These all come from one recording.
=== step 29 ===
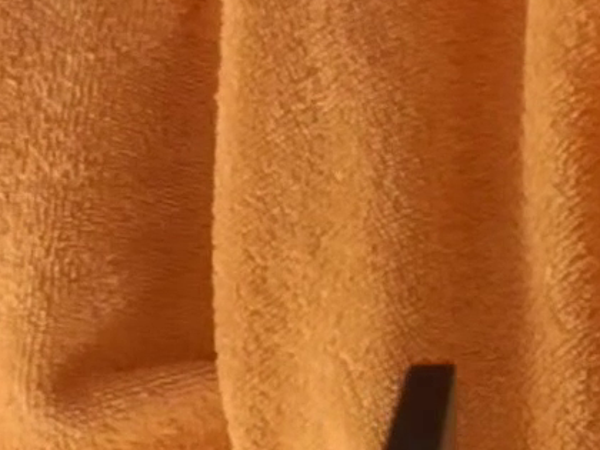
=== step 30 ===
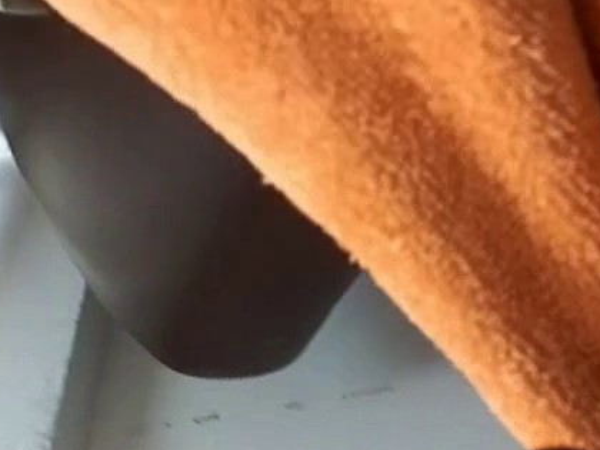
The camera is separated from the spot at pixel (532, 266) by 16.3 centimeters.
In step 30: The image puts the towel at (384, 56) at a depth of 17.3 centimeters.
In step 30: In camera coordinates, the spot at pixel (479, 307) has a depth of 16.5 centimeters.
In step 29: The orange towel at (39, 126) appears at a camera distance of 28.6 centimeters.
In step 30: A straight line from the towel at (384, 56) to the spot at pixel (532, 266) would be 4.2 centimeters long.
